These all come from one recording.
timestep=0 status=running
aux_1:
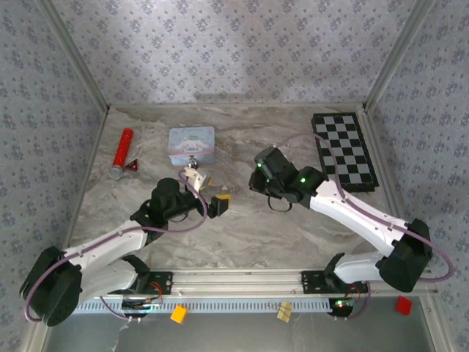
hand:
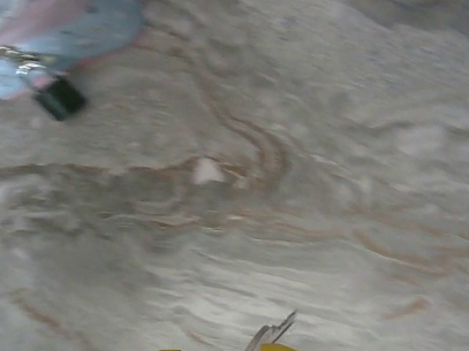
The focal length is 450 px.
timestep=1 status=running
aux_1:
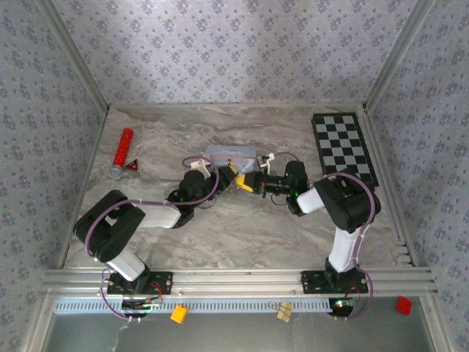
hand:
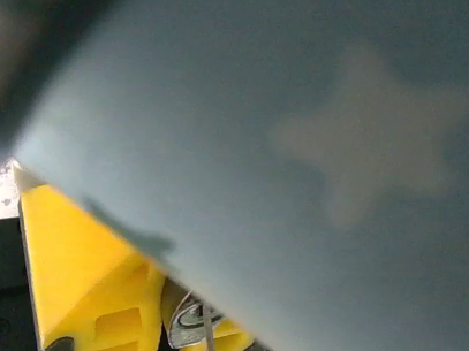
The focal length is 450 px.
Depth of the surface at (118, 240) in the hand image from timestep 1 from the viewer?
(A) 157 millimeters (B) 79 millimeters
(B) 79 millimeters
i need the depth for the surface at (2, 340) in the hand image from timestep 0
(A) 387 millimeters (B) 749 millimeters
(A) 387 millimeters
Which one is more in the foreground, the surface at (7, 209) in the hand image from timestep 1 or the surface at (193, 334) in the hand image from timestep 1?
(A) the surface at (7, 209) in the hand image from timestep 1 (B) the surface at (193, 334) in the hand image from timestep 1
(B) the surface at (193, 334) in the hand image from timestep 1
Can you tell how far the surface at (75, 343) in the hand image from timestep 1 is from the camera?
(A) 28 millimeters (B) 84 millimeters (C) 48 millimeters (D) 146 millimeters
(B) 84 millimeters
